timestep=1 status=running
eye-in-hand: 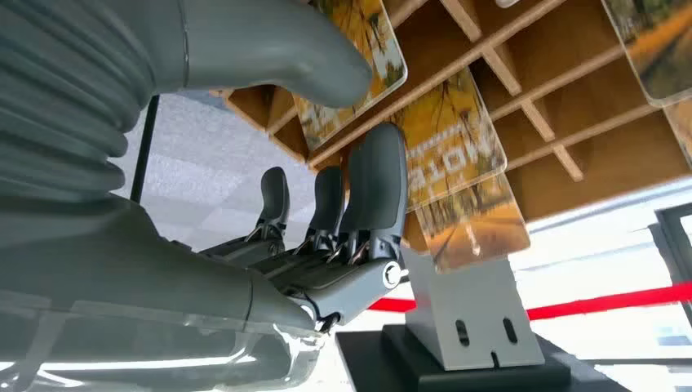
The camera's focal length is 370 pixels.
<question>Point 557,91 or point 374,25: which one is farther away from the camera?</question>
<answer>Point 557,91.</answer>
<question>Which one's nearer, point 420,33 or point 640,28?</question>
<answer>Point 640,28.</answer>
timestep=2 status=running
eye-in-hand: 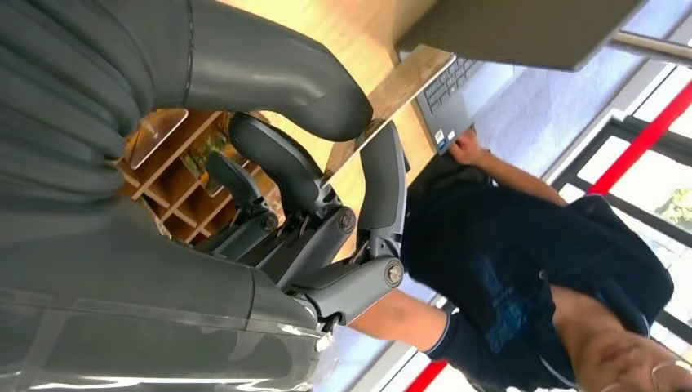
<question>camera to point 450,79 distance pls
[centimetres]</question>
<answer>71.5 centimeters.</answer>
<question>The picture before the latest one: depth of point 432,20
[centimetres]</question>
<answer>14.8 centimeters.</answer>
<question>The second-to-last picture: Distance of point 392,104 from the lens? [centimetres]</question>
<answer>15.2 centimeters.</answer>
